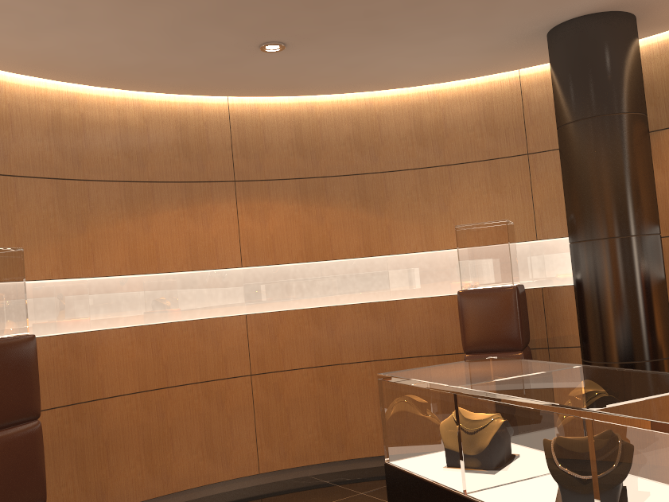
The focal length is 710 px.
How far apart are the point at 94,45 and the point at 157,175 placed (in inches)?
54.9

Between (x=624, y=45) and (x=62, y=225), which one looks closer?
(x=624, y=45)

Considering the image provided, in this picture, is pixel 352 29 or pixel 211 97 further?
pixel 211 97

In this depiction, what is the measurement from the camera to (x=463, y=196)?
20.4 ft

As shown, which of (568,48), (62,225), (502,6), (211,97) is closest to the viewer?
(502,6)

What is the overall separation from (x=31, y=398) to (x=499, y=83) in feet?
14.6

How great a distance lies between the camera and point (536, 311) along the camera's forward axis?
19.7 feet

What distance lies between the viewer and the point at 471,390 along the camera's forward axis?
2.36 meters

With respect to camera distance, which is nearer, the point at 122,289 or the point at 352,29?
the point at 352,29

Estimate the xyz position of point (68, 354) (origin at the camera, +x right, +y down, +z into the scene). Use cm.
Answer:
(-195, 76, 519)

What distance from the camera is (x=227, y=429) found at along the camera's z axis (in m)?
5.88

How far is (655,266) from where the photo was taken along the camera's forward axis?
473 centimetres

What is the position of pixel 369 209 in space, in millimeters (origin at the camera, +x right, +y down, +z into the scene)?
(313, -370, 6301)

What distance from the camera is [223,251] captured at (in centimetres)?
600

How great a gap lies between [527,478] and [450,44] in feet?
12.4

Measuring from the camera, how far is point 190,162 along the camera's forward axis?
594cm

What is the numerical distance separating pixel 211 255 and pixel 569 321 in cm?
305

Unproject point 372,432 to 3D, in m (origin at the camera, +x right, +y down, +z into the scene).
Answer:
(0.34, 1.59, 6.19)

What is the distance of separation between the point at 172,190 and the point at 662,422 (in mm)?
4788

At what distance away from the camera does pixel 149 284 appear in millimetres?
5672

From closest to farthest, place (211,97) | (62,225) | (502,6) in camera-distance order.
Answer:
(502,6) → (62,225) → (211,97)

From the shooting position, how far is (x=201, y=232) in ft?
19.5

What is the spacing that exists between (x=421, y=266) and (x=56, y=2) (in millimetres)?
3619
